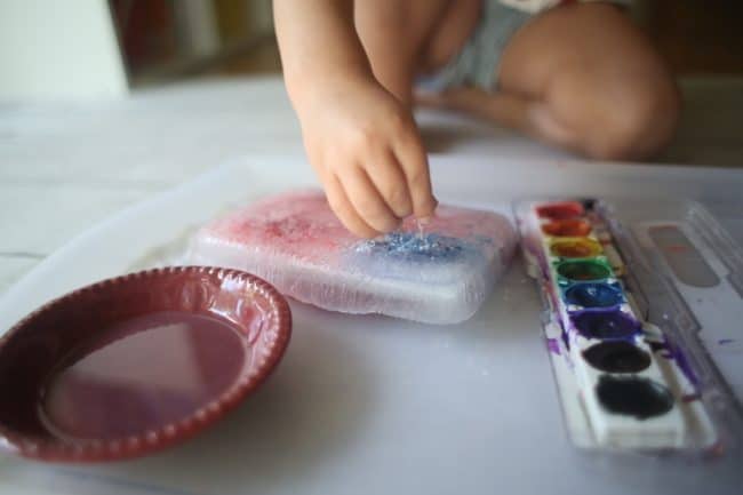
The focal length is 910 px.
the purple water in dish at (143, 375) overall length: 9 cm
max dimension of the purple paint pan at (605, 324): 3 cm
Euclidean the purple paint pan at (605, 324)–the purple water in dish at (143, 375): 20 cm
